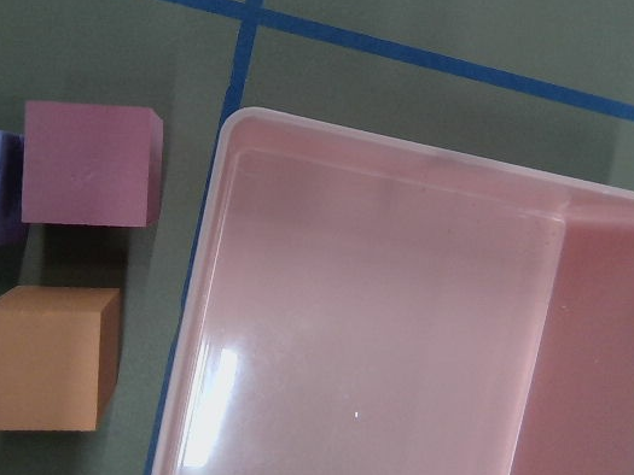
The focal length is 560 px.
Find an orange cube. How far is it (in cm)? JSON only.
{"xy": [46, 340], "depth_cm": 28.0}
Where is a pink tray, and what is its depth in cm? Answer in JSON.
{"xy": [424, 327], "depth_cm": 36.0}
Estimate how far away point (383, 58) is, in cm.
34.6
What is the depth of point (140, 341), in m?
0.34
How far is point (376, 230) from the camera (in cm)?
35.2
